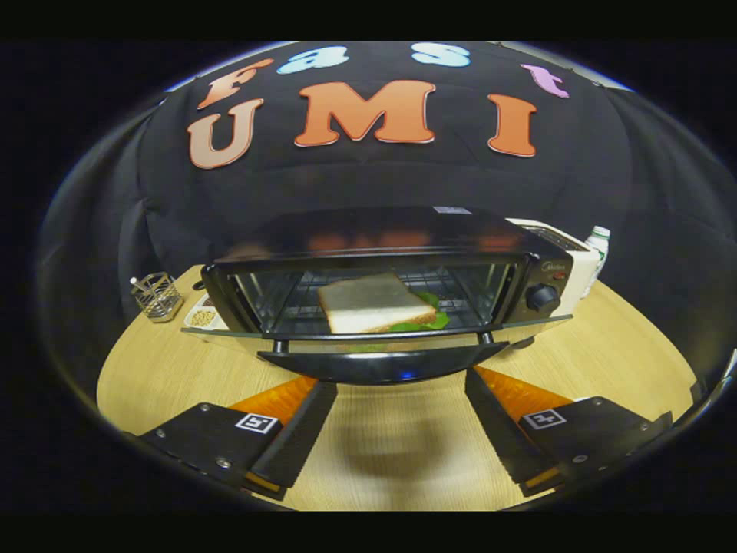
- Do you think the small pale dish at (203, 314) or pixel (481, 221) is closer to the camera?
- Pixel (481, 221) is in front.
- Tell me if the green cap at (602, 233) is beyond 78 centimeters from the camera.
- No
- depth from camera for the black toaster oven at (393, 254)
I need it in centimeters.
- Roughly 20.4 centimeters.
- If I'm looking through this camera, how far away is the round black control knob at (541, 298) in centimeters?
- It's about 20.6 centimeters away.
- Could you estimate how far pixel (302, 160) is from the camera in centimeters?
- Its depth is about 52.4 centimeters.
